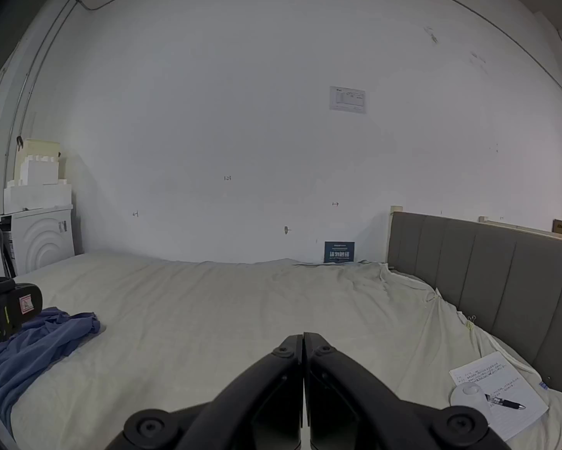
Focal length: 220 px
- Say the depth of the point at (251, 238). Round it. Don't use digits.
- One hundred twenty-three centimetres.
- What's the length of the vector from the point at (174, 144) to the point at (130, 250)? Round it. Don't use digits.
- Seventy-five centimetres.
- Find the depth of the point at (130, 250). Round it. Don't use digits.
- One hundred twenty-seven centimetres.
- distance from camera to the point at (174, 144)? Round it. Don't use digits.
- One hundred nineteen centimetres.
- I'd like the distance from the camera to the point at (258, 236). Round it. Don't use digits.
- One hundred twenty-three centimetres.
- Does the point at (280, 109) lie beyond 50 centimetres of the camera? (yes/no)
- Yes.
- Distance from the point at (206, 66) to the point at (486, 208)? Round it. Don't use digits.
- Two hundred twenty-one centimetres.
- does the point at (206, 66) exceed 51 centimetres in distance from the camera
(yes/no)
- Yes.
